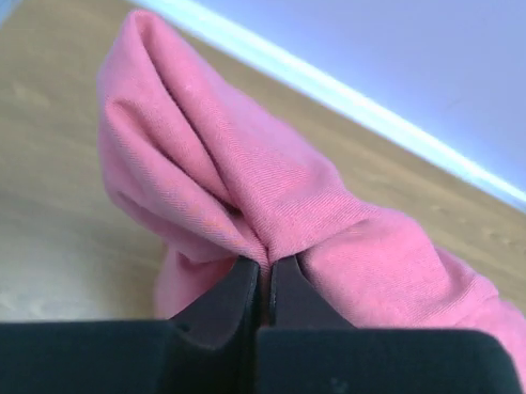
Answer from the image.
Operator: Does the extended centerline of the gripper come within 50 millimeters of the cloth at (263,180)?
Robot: yes
